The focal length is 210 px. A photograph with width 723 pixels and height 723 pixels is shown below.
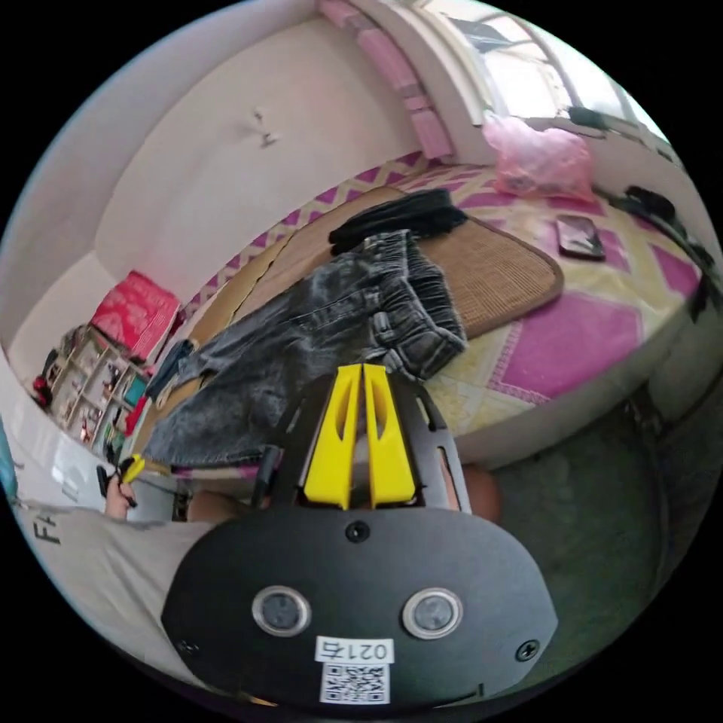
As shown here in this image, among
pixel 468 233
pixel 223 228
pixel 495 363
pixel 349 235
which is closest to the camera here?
pixel 495 363

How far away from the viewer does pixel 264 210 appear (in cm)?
153.2

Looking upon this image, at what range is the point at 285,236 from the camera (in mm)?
1728

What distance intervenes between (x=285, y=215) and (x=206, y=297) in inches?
54.80

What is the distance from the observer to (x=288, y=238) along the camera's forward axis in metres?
1.54

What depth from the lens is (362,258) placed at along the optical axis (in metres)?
0.46

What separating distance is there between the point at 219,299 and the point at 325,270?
150.9 centimetres

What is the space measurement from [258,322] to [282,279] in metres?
0.34

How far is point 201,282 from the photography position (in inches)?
76.17

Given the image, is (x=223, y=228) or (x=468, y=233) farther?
(x=223, y=228)

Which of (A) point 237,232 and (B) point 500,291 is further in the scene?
(A) point 237,232

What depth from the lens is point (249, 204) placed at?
4.774 ft

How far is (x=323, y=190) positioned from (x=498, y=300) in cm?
199.8

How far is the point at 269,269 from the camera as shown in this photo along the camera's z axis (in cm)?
110.7

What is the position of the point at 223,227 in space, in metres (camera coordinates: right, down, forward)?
(-1.417, -1.391, 1.560)

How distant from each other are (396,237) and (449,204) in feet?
0.52

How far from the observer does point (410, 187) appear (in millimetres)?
985

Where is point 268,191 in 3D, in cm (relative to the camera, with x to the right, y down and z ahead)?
(-87.8, -158.7, 140.5)

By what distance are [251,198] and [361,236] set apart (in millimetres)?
1818

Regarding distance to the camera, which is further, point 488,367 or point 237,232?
point 237,232

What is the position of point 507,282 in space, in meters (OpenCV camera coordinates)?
(0.216, -0.131, 0.268)

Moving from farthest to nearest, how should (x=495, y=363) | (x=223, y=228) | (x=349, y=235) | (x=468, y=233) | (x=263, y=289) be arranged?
(x=223, y=228), (x=263, y=289), (x=349, y=235), (x=468, y=233), (x=495, y=363)

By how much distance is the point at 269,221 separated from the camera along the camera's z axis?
5.292 ft
